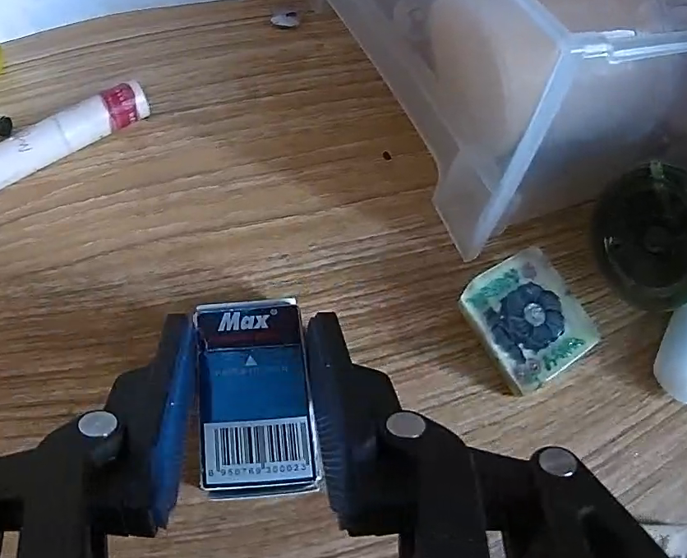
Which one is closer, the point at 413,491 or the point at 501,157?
the point at 413,491

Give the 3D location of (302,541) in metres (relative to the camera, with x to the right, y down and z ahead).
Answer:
(-0.007, 0.063, 0.110)

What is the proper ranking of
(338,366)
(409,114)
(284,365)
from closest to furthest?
(338,366) → (284,365) → (409,114)

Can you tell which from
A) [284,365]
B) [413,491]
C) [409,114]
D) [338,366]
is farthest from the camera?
[409,114]

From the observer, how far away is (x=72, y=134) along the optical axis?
0.483 ft

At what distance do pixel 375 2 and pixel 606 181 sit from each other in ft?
0.334

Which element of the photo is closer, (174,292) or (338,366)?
(338,366)

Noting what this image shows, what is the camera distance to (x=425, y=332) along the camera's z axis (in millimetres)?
139

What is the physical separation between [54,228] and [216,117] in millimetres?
70

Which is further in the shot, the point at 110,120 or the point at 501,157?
the point at 110,120

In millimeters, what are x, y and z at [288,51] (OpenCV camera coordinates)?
(-21, -93, 193)

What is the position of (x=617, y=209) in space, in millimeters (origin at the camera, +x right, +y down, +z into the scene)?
(80, -17, 130)

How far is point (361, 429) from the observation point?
0.272 feet

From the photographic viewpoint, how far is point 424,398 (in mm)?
130

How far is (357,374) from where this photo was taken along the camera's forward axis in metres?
0.097

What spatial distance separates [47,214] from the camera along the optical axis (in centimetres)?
14.4

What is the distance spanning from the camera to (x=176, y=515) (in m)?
0.109

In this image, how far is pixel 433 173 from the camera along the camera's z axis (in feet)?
0.544

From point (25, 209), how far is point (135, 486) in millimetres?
121

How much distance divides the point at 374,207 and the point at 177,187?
6.3cm

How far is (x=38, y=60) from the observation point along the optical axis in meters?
0.182

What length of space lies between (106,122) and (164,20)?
8.1 centimetres

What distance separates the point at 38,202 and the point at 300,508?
0.416 feet
